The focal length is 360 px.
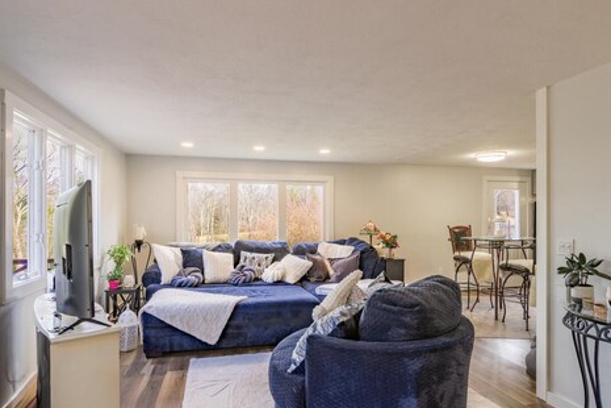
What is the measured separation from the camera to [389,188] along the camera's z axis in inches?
263

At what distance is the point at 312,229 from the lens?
637 cm

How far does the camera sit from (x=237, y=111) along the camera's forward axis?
11.0 feet

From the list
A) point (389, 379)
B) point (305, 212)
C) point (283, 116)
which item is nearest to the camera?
point (389, 379)

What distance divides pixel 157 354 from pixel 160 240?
256 centimetres

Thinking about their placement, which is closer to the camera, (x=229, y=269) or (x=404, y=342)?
(x=404, y=342)

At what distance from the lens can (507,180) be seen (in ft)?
23.3

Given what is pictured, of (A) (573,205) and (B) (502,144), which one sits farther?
(B) (502,144)

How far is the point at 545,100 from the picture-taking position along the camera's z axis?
2739 mm

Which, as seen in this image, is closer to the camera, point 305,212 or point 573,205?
point 573,205

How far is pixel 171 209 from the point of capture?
5.76 m

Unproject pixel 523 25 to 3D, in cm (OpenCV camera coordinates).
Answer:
(110, -89, 187)

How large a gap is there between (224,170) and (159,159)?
3.25 feet

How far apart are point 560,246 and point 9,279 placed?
379 centimetres

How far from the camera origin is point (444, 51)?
216cm

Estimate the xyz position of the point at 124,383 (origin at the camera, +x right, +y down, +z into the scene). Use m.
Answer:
(-1.47, 1.46, 2.91)

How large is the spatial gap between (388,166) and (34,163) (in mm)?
5264

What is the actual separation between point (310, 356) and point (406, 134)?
3.15 meters

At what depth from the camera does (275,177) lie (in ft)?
20.1

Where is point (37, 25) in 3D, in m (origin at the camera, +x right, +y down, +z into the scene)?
(-1.35, -0.90, 1.89)

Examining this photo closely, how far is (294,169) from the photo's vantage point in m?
6.24

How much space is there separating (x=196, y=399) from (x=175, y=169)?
3.92m

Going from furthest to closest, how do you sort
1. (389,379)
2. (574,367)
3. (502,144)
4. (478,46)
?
(502,144) > (574,367) > (478,46) > (389,379)
